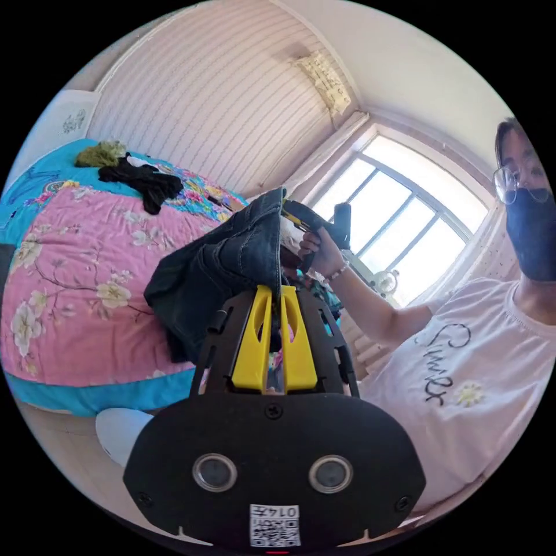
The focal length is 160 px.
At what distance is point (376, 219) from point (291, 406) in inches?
84.64

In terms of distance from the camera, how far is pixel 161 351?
0.983 feet

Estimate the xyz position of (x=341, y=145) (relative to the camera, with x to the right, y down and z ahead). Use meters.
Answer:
(0.828, -1.870, 1.645)

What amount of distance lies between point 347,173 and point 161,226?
7.683 feet

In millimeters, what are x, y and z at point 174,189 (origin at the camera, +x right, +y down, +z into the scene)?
(-653, -576, 775)

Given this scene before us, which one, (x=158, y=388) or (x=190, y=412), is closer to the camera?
(x=190, y=412)

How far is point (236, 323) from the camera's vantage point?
0.279ft

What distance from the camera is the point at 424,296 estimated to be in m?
1.117

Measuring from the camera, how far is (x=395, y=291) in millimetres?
1425

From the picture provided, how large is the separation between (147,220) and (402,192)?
239.5 centimetres

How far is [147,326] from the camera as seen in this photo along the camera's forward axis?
1.004 feet

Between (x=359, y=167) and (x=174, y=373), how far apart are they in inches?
105.87

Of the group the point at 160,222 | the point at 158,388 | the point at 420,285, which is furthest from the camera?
the point at 420,285

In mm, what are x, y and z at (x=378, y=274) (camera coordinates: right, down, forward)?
(1056, -95, 1570)

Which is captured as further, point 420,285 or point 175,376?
point 420,285

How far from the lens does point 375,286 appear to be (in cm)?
154.7

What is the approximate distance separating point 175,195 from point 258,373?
3.712 ft

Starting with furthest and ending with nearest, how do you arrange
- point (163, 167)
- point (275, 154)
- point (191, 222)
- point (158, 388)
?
point (275, 154), point (163, 167), point (191, 222), point (158, 388)

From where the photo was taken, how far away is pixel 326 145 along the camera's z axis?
66.38 inches

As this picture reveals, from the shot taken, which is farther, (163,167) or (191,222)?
(163,167)

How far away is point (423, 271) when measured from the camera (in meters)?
1.334

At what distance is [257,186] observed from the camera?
1984mm

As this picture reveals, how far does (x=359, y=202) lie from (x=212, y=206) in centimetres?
174.0
